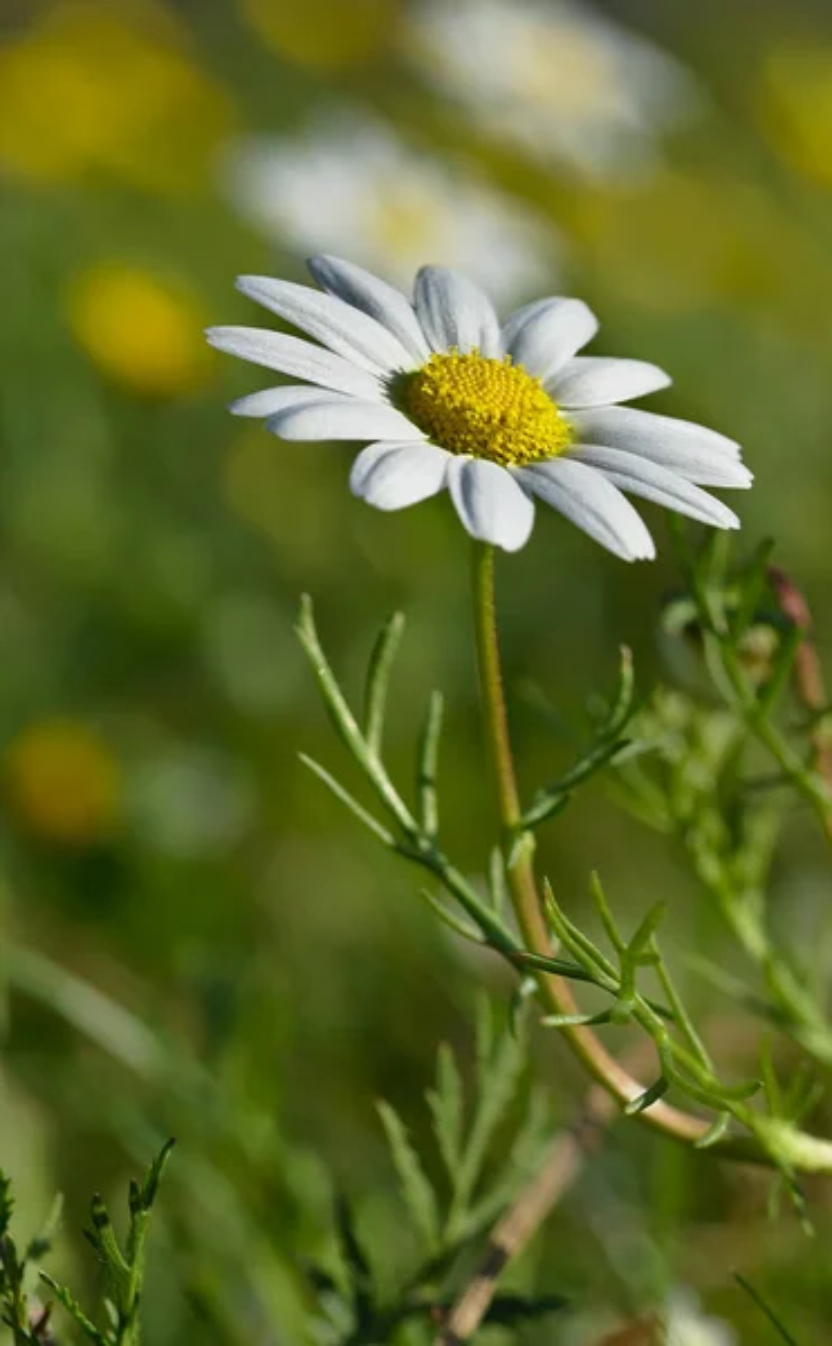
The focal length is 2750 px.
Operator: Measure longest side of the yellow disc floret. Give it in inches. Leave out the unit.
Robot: 0.4
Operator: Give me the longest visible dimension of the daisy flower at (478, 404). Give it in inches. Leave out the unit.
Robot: 1.2
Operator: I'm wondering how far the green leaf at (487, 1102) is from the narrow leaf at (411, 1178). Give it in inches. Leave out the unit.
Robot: 0.5
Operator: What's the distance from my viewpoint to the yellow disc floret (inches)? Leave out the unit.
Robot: 6.1
